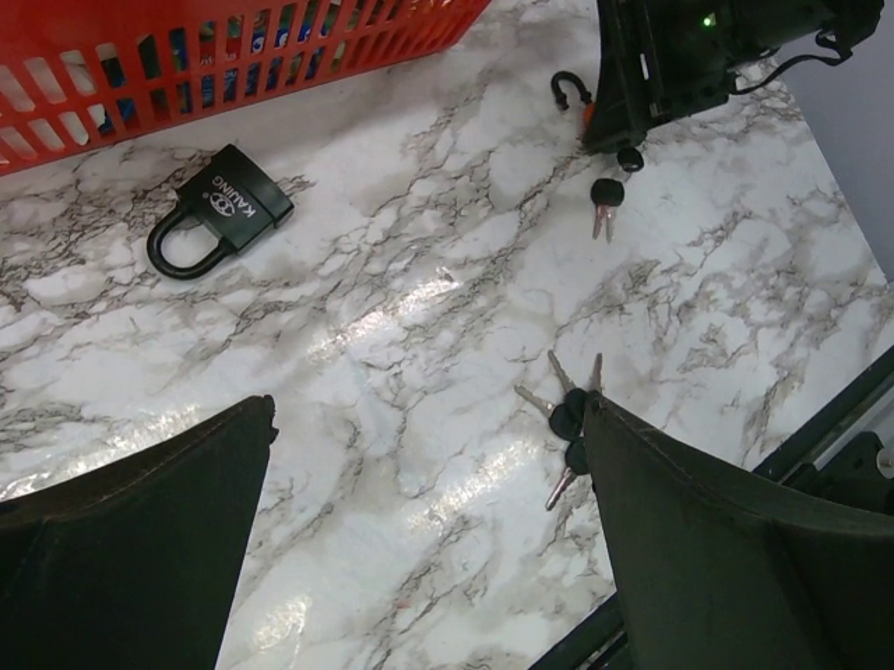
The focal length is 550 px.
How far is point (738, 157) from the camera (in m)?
0.558
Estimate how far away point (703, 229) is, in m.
0.521
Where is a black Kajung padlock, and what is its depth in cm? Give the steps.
Position in the image: (231, 196)
Edge pixels: (158, 268), (263, 174)
Span in the image = sqrt((263 - 158)**2 + (268 - 174)**2) = 141 px
Actual span ~ 8.7 cm
Distance from the camera = focal length * actual span / span in the image = 550 * 8.7 / 141 = 33.9 cm
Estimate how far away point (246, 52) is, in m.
0.308
